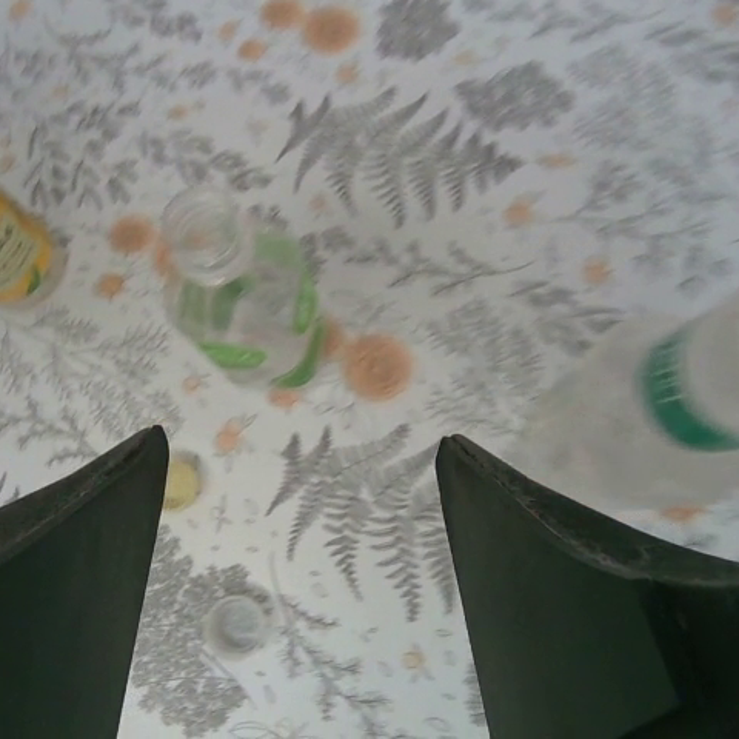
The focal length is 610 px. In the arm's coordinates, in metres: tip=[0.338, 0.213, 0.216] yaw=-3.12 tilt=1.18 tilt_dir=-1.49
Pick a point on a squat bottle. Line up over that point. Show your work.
Squat bottle: at (244, 293)
Going straight down, the gripper lands at: (356, 510)
Error right in the image ≈ -0.034 m
Error up in the image ≈ 0.075 m
Image right, in the arm's axes = (cos(yaw), sin(yaw)) = (cos(-3.12), sin(-3.12)) = (-1.000, -0.022)
Image up, in the arm's axes = (-sin(yaw), cos(yaw)) = (0.022, -1.000)
Move = error right · image right + error up · image up = -0.034 · (-1.000, -0.022) + 0.075 · (0.022, -1.000) = (0.036, -0.074) m
Goal = tip + move = (0.338, 0.213) + (0.036, -0.074) = (0.374, 0.139) m
Distance to move = √(0.036² + (-0.074)²) = 0.082 m
Lined up before the move (within 0.02 m)? 0.082 ≥ 0.02, so no
